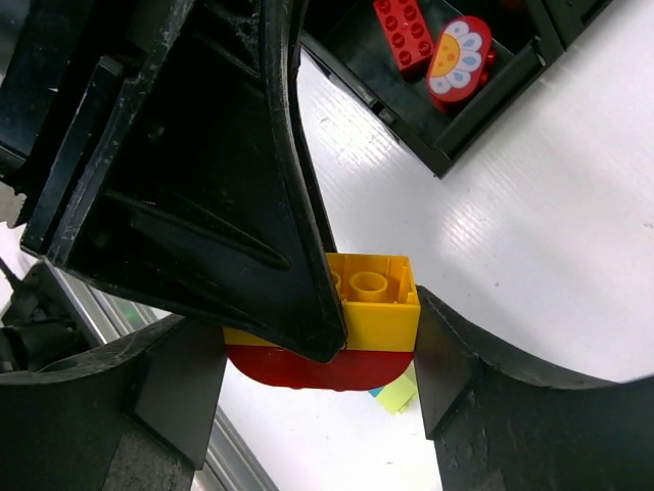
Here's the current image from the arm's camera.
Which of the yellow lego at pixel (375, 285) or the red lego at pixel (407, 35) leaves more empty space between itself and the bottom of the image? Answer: The red lego.
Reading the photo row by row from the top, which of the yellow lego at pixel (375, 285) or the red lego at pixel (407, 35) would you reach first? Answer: The red lego.
